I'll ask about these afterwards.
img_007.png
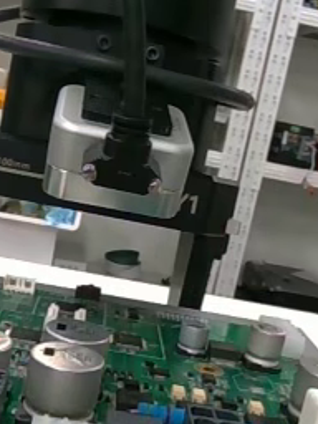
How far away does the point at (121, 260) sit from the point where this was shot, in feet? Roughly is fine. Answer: 9
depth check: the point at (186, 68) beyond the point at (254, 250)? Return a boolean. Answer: False
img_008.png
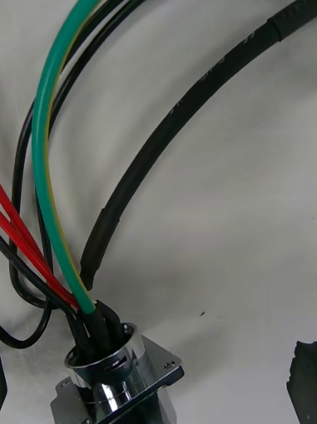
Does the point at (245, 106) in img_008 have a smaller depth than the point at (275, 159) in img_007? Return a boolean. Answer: True
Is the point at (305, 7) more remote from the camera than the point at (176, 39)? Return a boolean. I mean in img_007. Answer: True
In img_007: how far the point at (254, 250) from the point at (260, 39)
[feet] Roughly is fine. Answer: 3
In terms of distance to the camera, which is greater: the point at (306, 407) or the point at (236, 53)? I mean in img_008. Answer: point at (306, 407)
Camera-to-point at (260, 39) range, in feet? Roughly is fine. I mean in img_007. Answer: 8
